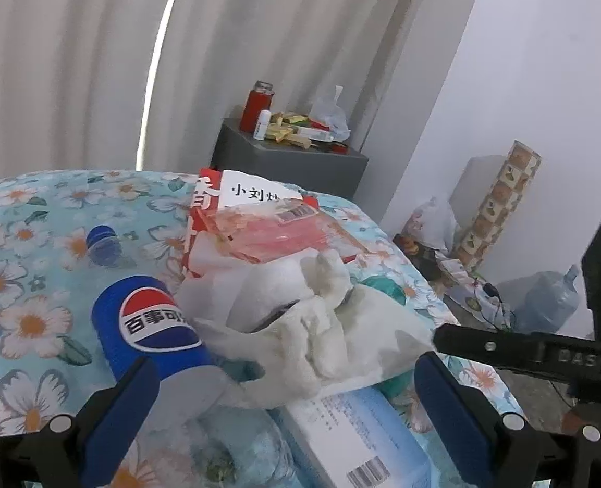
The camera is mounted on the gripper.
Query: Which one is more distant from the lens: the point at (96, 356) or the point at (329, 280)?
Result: point at (329, 280)
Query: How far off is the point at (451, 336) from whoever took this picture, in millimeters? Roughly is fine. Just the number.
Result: 175
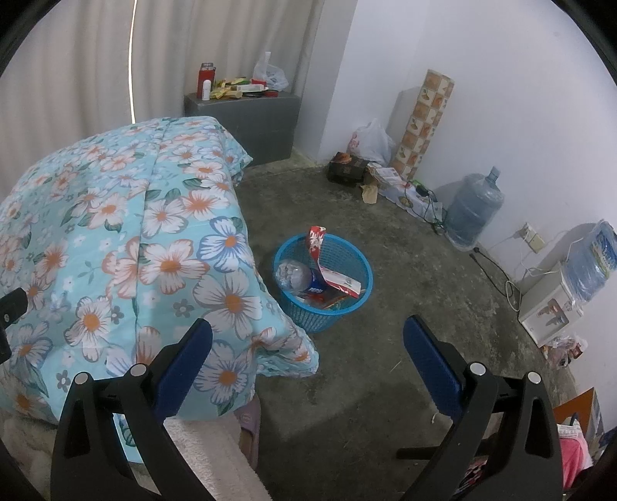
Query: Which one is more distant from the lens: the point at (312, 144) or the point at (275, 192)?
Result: point at (312, 144)
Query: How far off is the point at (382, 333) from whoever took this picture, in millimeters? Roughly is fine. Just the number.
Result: 738
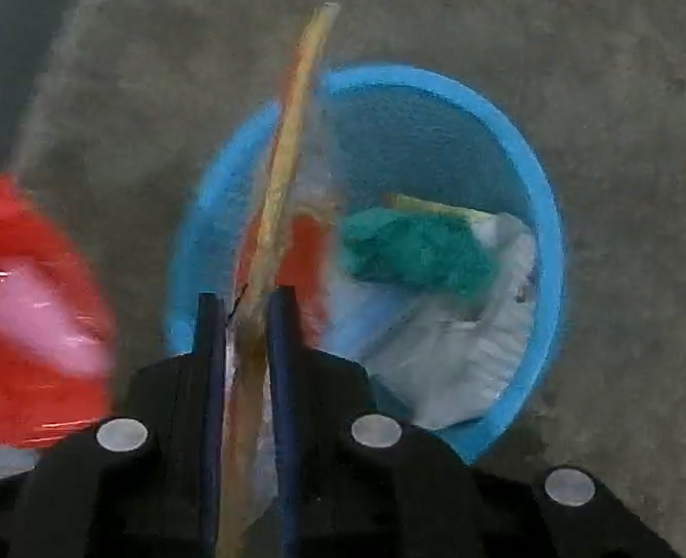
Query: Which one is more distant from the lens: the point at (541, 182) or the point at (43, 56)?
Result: point at (43, 56)
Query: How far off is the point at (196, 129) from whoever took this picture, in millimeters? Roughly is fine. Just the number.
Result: 737
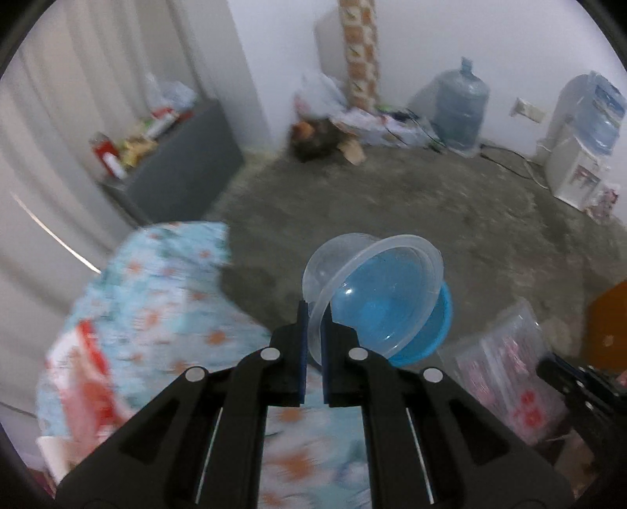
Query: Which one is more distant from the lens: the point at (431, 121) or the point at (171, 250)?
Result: point at (431, 121)
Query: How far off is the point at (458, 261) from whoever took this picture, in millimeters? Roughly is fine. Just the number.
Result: 719
